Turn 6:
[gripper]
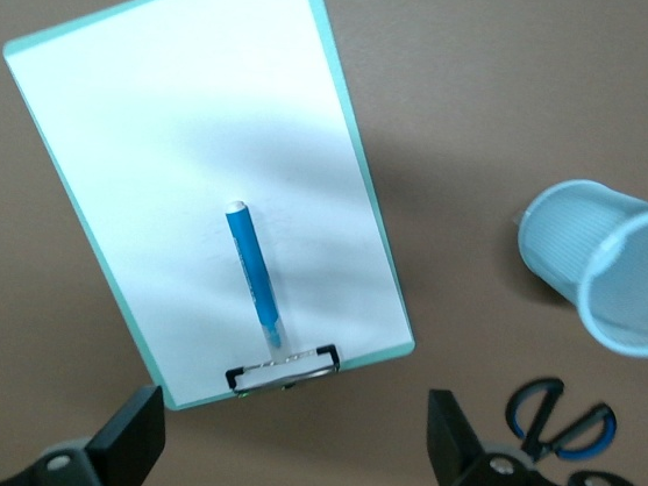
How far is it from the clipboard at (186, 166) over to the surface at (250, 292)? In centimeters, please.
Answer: 10.8
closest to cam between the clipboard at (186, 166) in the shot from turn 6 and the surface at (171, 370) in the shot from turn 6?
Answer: clipboard at (186, 166) in the shot from turn 6
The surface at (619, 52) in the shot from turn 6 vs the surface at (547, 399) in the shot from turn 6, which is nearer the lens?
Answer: surface at (619, 52) in the shot from turn 6
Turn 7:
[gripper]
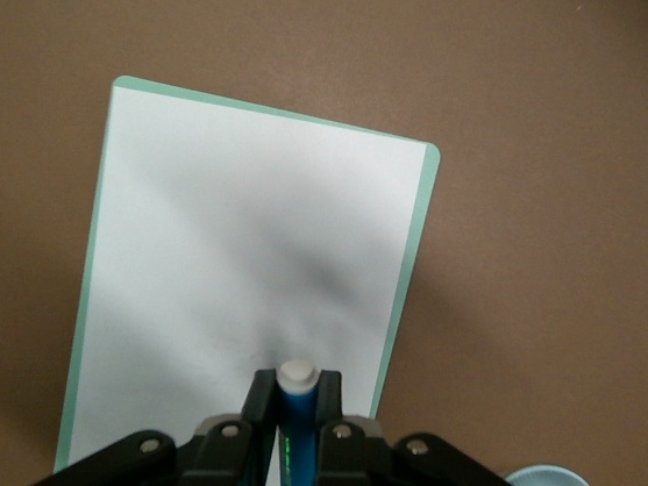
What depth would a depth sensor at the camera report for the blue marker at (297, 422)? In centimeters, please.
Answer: 14.9
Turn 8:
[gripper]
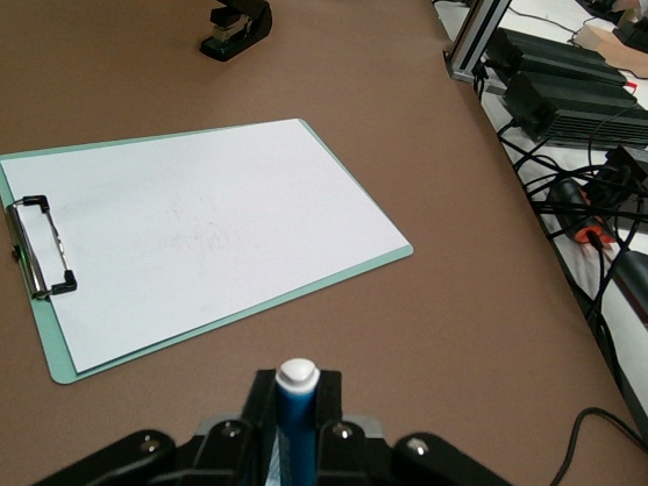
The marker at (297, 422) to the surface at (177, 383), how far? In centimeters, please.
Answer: 17.1
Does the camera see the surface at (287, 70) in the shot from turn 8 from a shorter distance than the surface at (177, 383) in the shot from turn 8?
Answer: No.
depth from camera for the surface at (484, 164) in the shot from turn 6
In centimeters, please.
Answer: 32.7
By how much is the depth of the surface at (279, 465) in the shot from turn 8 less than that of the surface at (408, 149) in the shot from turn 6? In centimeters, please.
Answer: 14.6
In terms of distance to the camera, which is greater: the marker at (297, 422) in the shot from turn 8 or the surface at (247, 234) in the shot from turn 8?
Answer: surface at (247, 234) in the shot from turn 8
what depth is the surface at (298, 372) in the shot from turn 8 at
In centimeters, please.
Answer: 14.9
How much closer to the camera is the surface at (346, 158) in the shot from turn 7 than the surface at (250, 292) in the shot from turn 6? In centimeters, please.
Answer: 6.1
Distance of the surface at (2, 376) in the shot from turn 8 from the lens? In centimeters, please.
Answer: 26.8
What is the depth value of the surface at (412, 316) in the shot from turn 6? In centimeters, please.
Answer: 36.5
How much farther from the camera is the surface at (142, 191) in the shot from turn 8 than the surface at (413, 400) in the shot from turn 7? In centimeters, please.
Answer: 7.0
